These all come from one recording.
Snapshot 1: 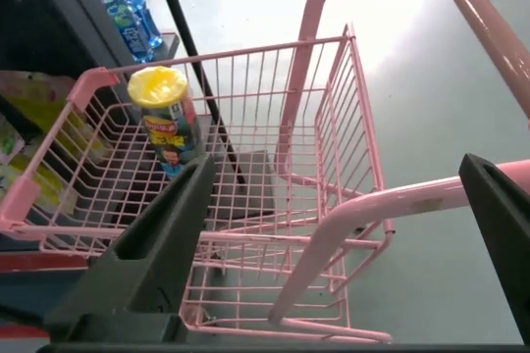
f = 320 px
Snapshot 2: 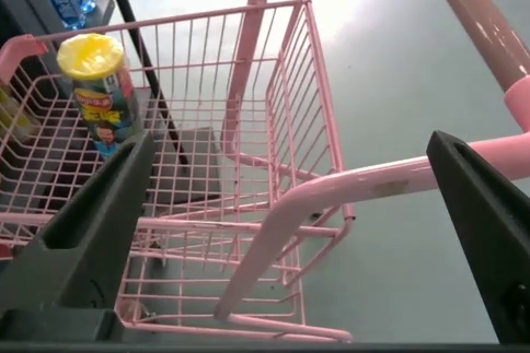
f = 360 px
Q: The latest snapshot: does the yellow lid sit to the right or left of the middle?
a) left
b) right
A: a)
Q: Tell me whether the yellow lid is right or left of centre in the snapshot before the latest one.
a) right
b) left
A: b)
